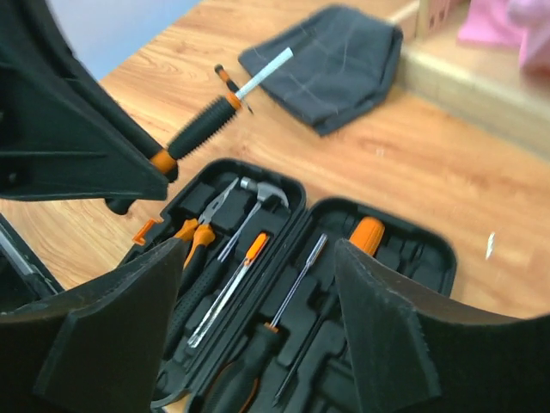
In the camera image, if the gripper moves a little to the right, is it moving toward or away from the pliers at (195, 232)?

Away from.

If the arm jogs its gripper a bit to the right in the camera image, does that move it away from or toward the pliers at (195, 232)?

Away from.

